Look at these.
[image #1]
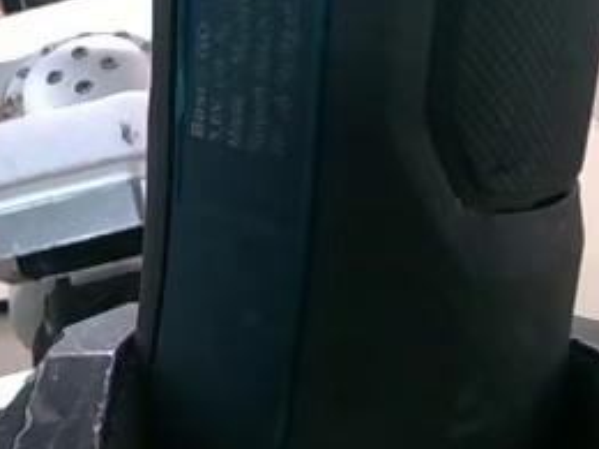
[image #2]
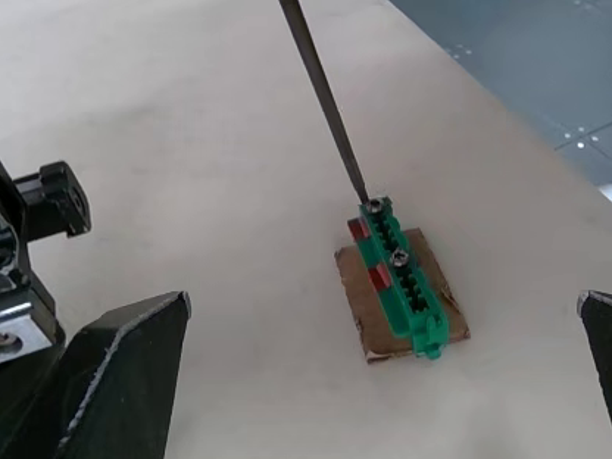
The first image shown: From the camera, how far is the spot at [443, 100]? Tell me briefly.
About 0.062 meters from the camera.
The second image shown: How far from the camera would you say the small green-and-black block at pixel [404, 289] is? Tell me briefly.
0.144 meters from the camera.
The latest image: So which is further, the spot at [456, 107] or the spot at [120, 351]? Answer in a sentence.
The spot at [456, 107] is further.
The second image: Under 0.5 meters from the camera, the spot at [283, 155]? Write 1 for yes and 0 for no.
1
